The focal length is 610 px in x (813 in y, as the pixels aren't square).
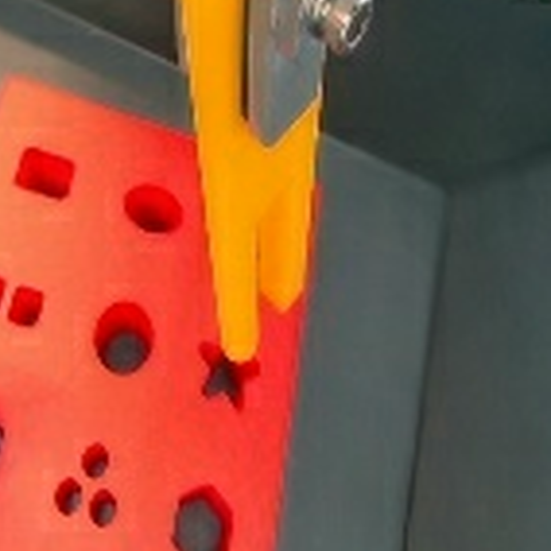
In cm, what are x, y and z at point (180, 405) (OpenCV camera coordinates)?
(-5.8, 5.8, 36.9)

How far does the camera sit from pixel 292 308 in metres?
0.401

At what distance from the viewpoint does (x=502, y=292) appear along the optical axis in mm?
449

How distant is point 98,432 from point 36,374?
4.6 cm

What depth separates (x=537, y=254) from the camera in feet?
1.458

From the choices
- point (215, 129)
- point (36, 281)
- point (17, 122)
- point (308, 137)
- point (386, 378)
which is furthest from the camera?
point (386, 378)

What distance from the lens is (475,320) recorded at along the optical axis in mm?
455

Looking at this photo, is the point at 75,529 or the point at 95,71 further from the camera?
the point at 95,71

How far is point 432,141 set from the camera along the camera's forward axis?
488 millimetres

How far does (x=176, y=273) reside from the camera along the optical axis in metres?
0.391

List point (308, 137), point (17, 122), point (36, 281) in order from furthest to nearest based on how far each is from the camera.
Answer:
point (17, 122), point (36, 281), point (308, 137)

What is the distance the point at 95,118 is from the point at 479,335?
11.59 inches

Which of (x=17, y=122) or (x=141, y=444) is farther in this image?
(x=17, y=122)

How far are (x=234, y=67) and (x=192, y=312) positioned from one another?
0.843ft

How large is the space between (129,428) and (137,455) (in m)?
0.013

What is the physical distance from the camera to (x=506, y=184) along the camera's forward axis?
0.481m

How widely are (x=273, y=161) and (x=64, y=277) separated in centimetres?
23.8

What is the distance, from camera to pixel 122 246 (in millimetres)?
388

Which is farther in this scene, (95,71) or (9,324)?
(95,71)

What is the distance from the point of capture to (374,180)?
50.2 centimetres

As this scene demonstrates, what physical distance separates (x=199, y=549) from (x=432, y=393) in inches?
7.22

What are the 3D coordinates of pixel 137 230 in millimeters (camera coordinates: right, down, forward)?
(-91, -22, 393)

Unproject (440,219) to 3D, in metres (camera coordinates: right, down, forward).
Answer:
(0.133, -0.035, 0.505)
